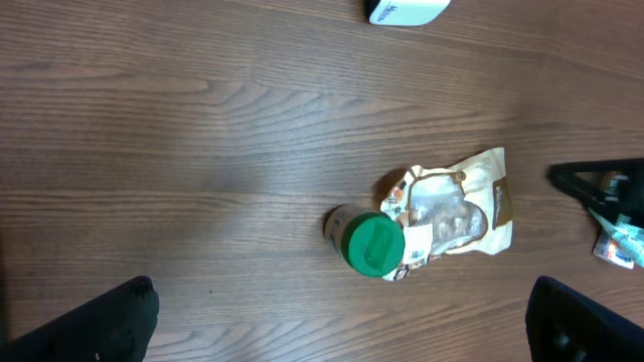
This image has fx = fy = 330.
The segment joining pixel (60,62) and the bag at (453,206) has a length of forty-nine centimetres.
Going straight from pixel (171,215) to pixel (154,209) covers two centimetres.
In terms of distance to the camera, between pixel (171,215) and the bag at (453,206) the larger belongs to the bag at (453,206).
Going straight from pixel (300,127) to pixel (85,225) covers twenty-five centimetres.
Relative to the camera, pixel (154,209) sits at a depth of thirty-five centimetres.
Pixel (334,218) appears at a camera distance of thirty-nine centimetres.
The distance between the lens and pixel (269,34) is thirty-seven centimetres.
